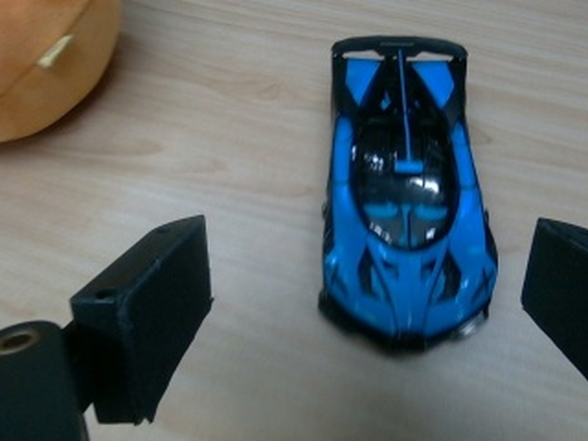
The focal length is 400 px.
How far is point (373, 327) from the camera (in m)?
0.14
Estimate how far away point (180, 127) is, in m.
0.22
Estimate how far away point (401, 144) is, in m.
0.17
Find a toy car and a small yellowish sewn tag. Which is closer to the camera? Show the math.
Toy car: pixel (408, 252), depth: about 14.8 cm
Small yellowish sewn tag: pixel (56, 50), depth: about 17.6 cm
Comparison: 14.8 < 17.6
Closer: toy car
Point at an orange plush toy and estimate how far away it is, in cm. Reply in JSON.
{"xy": [24, 50], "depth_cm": 16.8}
